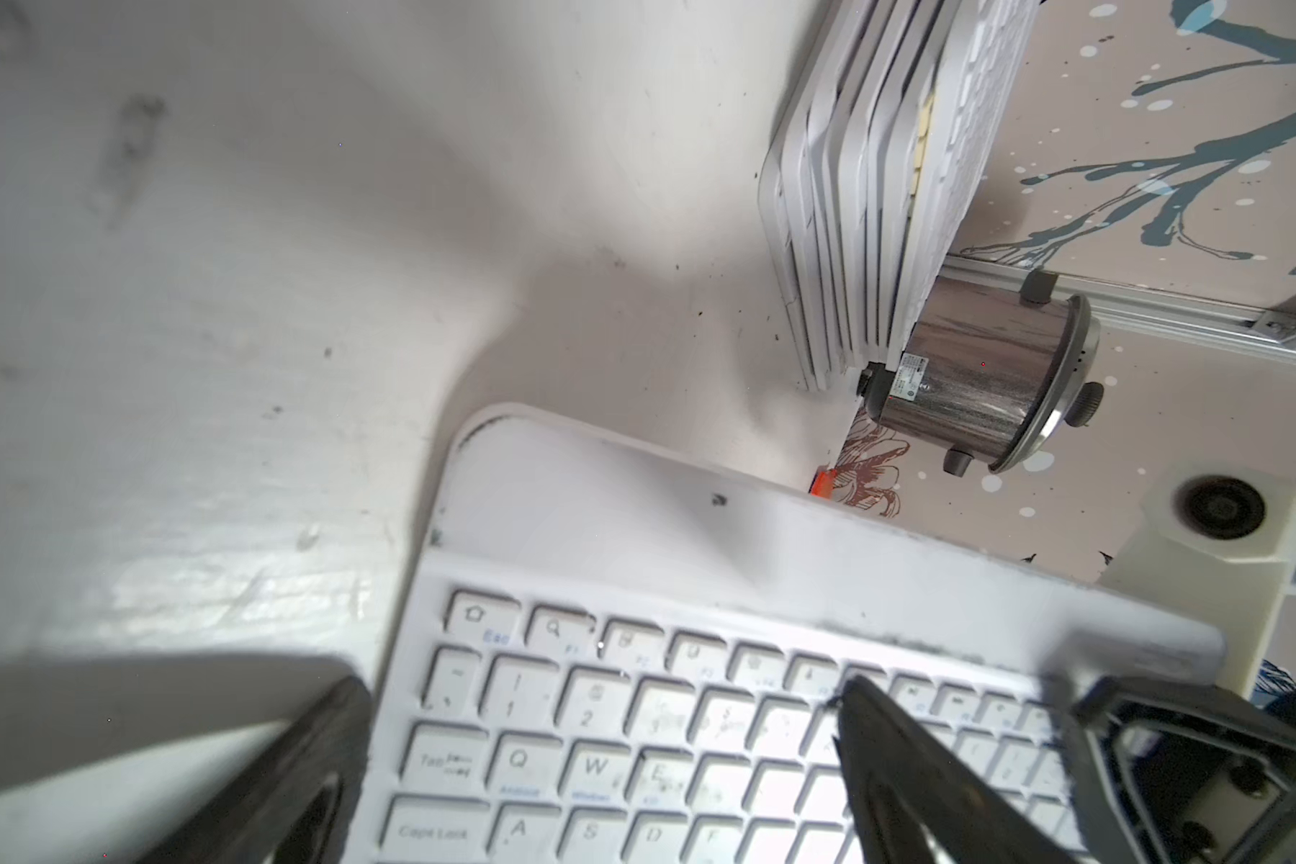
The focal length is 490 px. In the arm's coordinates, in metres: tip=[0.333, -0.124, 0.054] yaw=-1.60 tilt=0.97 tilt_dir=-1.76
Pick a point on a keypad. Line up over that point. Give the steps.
Keypad: pixel (662, 749)
Where the gripper would land: (567, 671)
Error right in the image ≈ 0.009 m
Error up in the image ≈ -0.024 m
Image right, in the arm's axes = (cos(yaw), sin(yaw)) = (cos(-1.60), sin(-1.60)) = (-0.029, -1.000)
Image up, in the arm's axes = (-sin(yaw), cos(yaw)) = (1.000, -0.029)
Move = error right × image right + error up × image up = 0.009 × (-0.029, -1.000) + (-0.024) × (1.000, -0.029) = (-0.024, -0.008) m
Goal = tip + move = (0.333, -0.124) + (-0.024, -0.008) = (0.309, -0.132) m
Distance to move = √((-0.024)² + (-0.008)²) = 0.025 m
Lined up before the move (within 0.02 m)? 0.025 ≥ 0.02, so no
